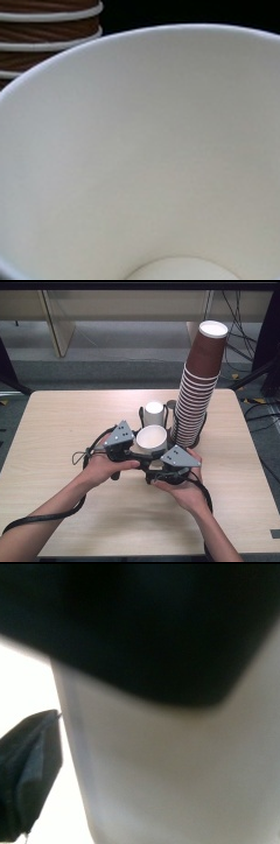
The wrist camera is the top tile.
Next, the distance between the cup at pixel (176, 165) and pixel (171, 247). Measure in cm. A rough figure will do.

Approximately 4 cm.

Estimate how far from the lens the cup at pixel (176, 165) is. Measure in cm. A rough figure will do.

Approximately 12 cm.

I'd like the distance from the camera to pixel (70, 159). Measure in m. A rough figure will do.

Approximately 0.10 m.

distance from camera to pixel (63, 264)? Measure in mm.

Approximately 100 mm.

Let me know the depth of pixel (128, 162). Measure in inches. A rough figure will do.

Approximately 5 in.

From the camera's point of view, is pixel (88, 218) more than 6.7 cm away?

Yes.

